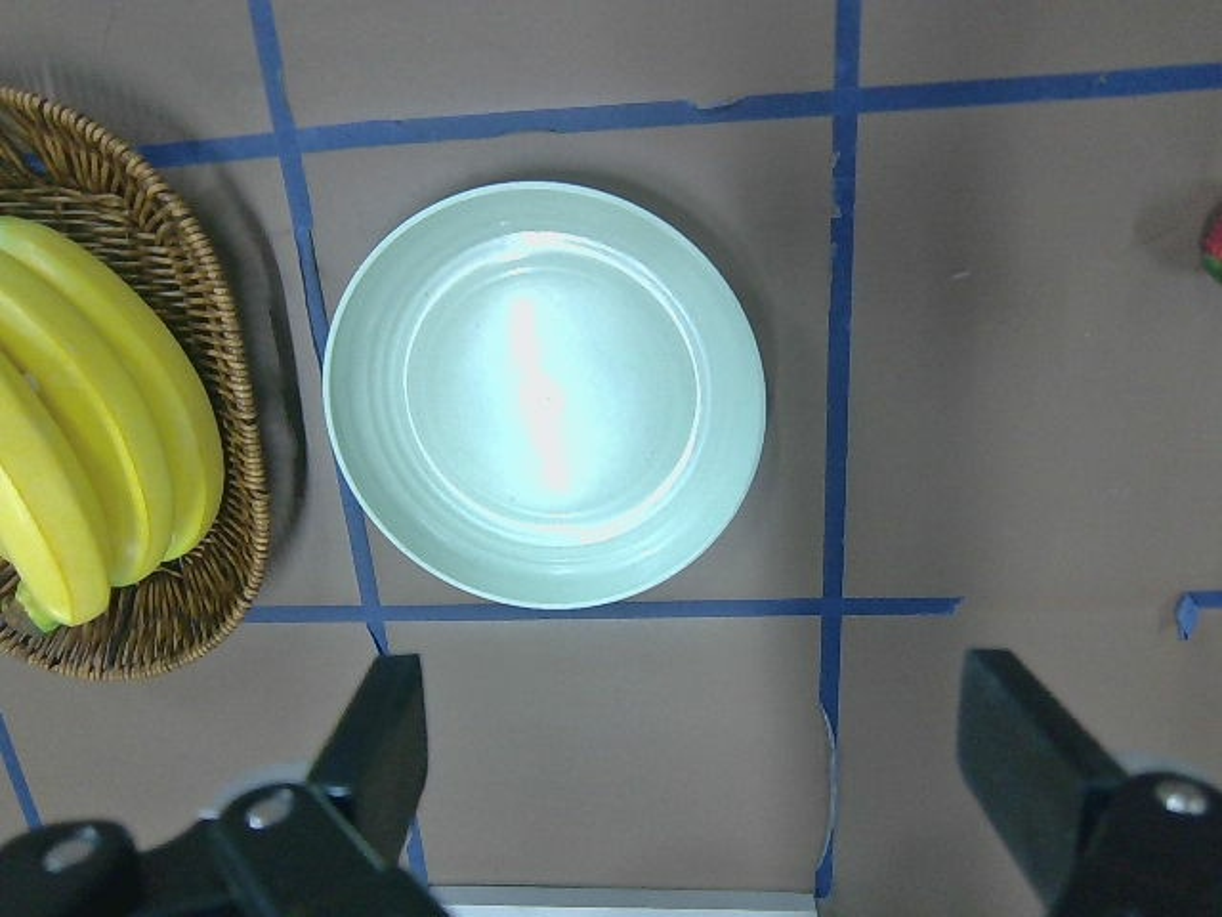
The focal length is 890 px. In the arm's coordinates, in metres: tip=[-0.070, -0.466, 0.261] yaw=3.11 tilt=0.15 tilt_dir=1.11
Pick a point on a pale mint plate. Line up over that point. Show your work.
Pale mint plate: pixel (545, 377)
Going straight down, the gripper lands at: (699, 353)
Gap right in the picture: about -0.070 m
Gap up in the picture: about -0.012 m
Picture right, in the arm's axes = (cos(yaw), sin(yaw)) = (cos(3.11), sin(3.11)) = (-1.000, 0.032)
Picture up, in the arm's axes = (-sin(yaw), cos(yaw)) = (-0.032, -1.000)
Move = gap right * picture right + gap up * picture up = -0.070 * (-1.000, 0.032) + (-0.012) * (-0.032, -1.000) = (0.070, 0.010) m
New position = tip + move = (-0.070, -0.466) + (0.070, 0.010) = (0.000, -0.456) m
Length of the move = sqrt(0.070^2 + 0.010^2) = 0.071 m
Lined up before the move (within 0.02 m)? 0.071 >= 0.02, so no
